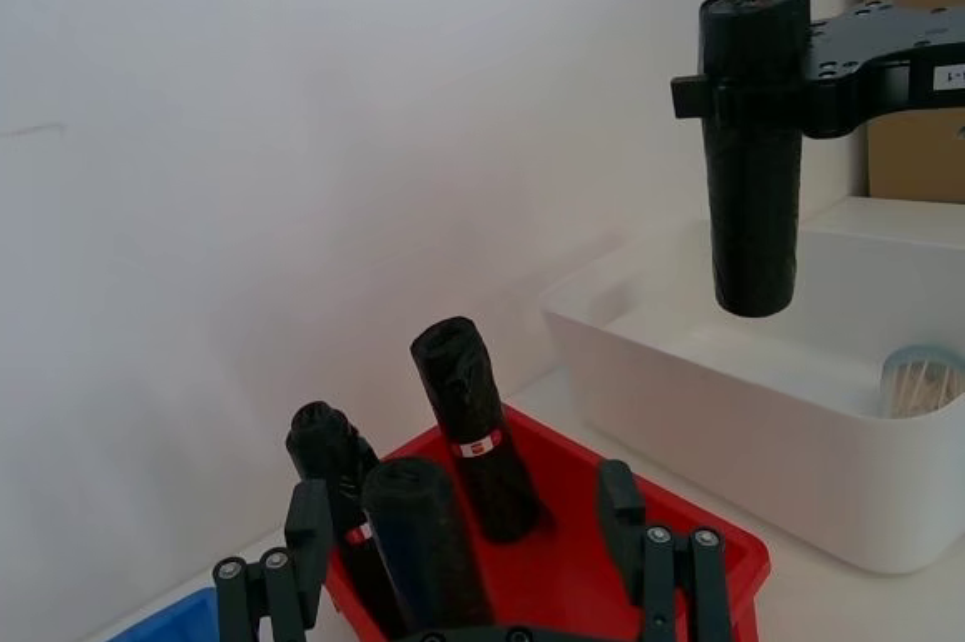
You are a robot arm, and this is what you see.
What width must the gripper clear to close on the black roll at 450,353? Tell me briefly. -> Best guess: 37 millimetres.
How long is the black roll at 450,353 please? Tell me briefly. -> Approximately 157 millimetres.
